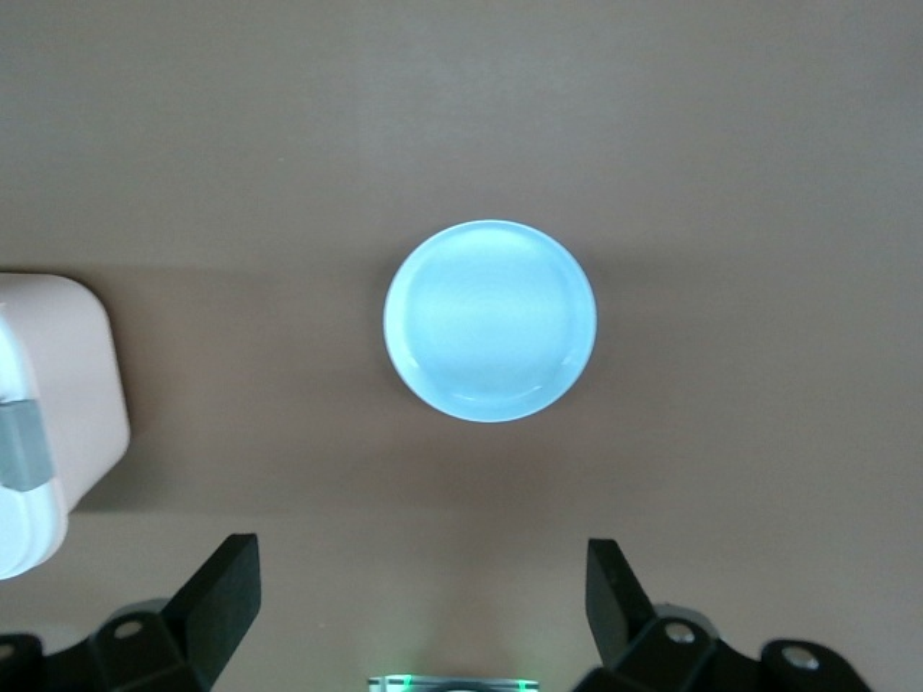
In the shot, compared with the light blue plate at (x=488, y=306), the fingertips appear lower.
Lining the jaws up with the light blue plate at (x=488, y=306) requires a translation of 0.03 meters right and 0.06 meters up.
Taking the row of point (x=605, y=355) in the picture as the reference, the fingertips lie below it.
